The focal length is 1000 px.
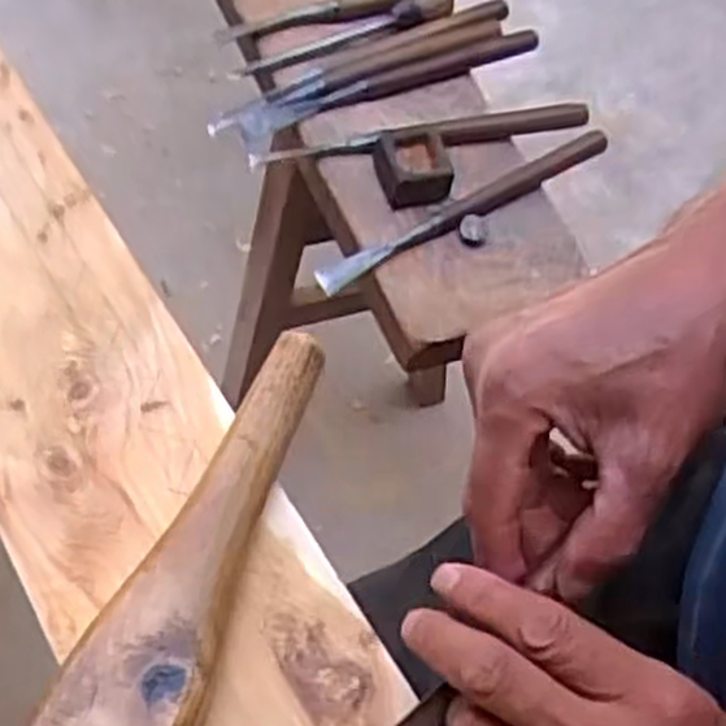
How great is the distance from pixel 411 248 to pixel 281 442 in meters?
0.289

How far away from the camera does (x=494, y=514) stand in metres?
0.361

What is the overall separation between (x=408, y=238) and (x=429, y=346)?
89mm

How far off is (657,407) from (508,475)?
0.179 ft

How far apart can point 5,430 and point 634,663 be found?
320mm

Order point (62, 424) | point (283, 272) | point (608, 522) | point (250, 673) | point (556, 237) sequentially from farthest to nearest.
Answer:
point (283, 272) → point (556, 237) → point (62, 424) → point (250, 673) → point (608, 522)

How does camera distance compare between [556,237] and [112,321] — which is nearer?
[112,321]

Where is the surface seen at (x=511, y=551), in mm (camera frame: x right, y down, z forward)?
(56, 71, 372)

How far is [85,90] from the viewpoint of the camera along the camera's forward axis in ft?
4.650

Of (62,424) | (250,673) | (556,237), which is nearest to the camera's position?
(250,673)

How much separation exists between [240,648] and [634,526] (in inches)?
7.41

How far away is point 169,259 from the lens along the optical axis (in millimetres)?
1330

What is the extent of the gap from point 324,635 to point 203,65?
1173 mm

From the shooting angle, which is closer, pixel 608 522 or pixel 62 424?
pixel 608 522

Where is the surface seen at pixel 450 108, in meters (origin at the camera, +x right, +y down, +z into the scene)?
(0.067, -0.193, 0.833)

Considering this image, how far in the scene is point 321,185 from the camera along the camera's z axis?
0.766 metres

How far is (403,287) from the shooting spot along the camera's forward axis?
0.713 metres

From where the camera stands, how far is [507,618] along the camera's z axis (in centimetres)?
33.9

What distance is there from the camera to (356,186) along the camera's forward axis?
0.770 meters

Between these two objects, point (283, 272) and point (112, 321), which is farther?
point (283, 272)

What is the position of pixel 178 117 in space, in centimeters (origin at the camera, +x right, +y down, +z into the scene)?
(-25.5, -32.8, 144.5)

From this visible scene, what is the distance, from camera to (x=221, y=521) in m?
0.435

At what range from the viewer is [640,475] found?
347 mm
